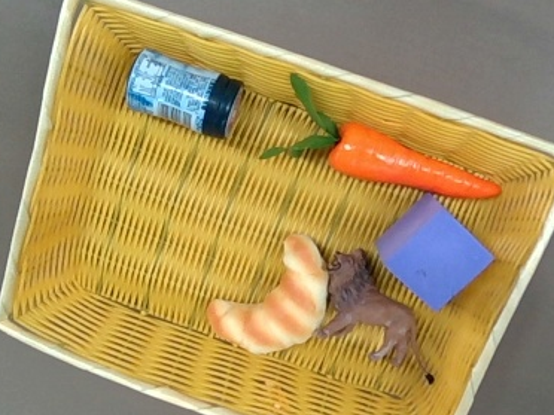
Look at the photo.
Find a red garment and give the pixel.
no red garment in view
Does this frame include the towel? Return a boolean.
false
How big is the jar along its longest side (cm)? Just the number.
8.2
